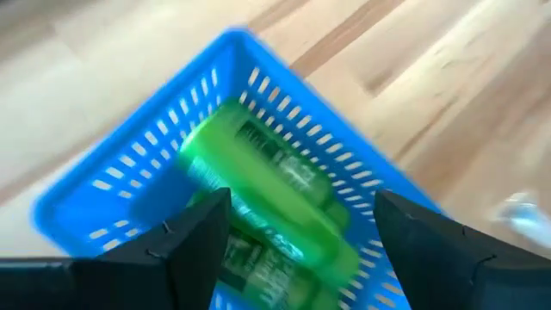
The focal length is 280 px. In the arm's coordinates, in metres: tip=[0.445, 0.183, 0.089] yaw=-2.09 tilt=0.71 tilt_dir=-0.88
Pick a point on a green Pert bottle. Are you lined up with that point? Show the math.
Green Pert bottle: pixel (267, 215)
Spot straight below the gripper: (284, 212)
Gap right in the image ≈ -0.008 m
Gap up in the image ≈ -0.002 m
Image right, in the arm's axes = (cos(yaw), sin(yaw)) = (cos(-2.09), sin(-2.09)) = (-0.496, -0.868)
Image up, in the arm's axes = (-sin(yaw), cos(yaw)) = (0.868, -0.496)
Move = gap right × image right + gap up × image up = -0.008 × (-0.496, -0.868) + (-0.002) × (0.868, -0.496) = (0.002, 0.008) m
New position = tip + move = (0.445, 0.183) + (0.002, 0.008) = (0.447, 0.191) m
Length of the move = √(0.002² + 0.008²) = 0.008 m
Lined up (within 0.02 m)? 0.008 < 0.02, so yes
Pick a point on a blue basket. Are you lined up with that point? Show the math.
Blue basket: pixel (125, 189)
Spot straight below the gripper: (284, 212)
Gap right in the image ≈ -0.072 m
Gap up in the image ≈ 0.009 m
Image right, in the arm's axes = (cos(yaw), sin(yaw)) = (cos(-2.09), sin(-2.09)) = (-0.496, -0.868)
Image up, in the arm's axes = (-sin(yaw), cos(yaw)) = (0.868, -0.496)
Move = gap right × image right + gap up × image up = -0.072 × (-0.496, -0.868) + 0.009 × (0.868, -0.496) = (0.044, 0.058) m
New position = tip + move = (0.445, 0.183) + (0.044, 0.058) = (0.489, 0.241) m
Length of the move = √(0.044² + 0.058²) = 0.073 m
Lined up (within 0.02 m)? 0.073 ≥ 0.02, so no
